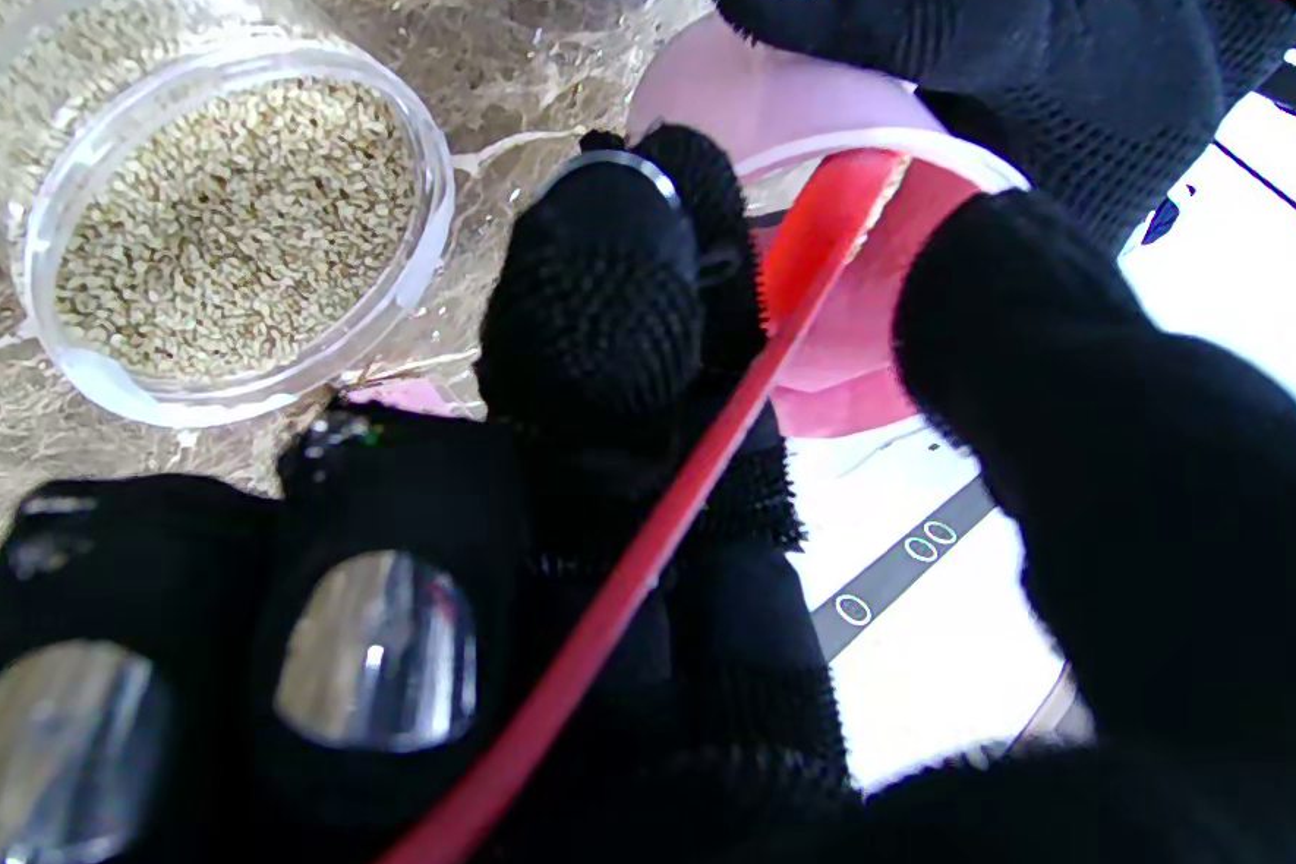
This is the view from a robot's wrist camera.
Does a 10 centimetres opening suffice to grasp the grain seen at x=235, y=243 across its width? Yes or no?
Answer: yes
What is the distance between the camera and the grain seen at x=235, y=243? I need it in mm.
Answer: The camera is 153 millimetres from the grain seen at x=235, y=243.
